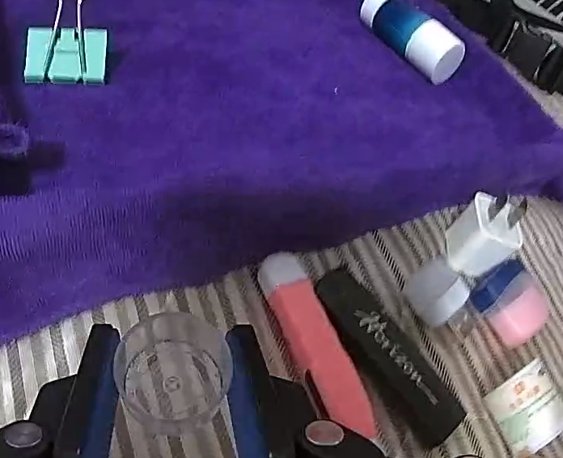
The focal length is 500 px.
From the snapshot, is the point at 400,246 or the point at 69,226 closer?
the point at 69,226

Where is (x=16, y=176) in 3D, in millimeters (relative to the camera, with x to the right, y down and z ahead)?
(-99, -20, 166)

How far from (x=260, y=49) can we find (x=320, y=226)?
141mm

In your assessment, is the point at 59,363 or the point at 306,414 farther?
the point at 59,363

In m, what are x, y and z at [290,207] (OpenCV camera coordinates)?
(0.003, -0.008, 0.181)

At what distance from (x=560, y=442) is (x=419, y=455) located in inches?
3.27

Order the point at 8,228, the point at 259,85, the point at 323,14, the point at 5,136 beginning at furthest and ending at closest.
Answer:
the point at 323,14 → the point at 259,85 → the point at 5,136 → the point at 8,228

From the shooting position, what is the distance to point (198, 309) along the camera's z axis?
177mm

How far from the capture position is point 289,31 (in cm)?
30.9

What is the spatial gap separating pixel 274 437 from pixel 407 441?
114 millimetres

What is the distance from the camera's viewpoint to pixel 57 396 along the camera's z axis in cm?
8.4

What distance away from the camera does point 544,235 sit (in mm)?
269

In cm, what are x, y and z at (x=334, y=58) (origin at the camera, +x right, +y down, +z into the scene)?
(3.7, -10.7, 30.4)

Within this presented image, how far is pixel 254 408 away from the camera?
0.086 m

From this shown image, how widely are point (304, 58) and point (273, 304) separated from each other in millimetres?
174

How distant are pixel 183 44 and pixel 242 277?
15.1 centimetres

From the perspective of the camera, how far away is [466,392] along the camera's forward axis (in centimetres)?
19.1

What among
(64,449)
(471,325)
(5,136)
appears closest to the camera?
(64,449)

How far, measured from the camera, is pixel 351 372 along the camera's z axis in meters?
0.168

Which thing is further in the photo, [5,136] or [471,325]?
[471,325]

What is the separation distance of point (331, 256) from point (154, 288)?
0.077 m

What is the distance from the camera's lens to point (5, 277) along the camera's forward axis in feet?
0.456

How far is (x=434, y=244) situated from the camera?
23.5 centimetres
